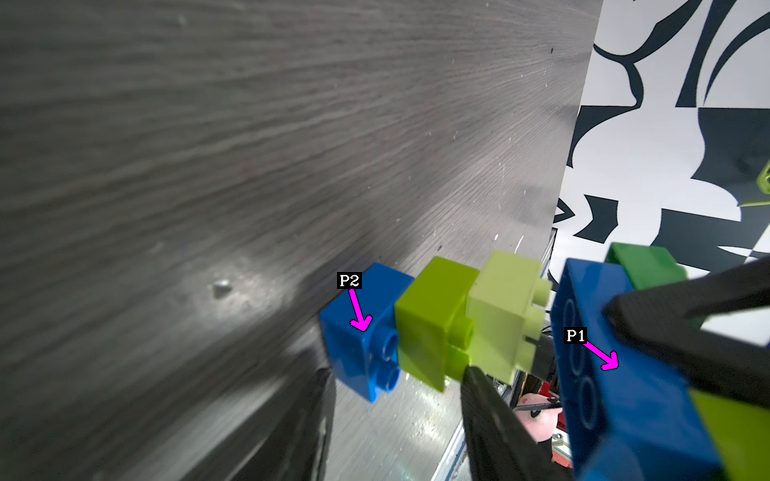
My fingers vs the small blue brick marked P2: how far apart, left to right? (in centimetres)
0.7 cm to the left
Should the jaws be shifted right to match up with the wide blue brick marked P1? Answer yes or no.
yes
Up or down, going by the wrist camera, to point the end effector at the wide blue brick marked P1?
up
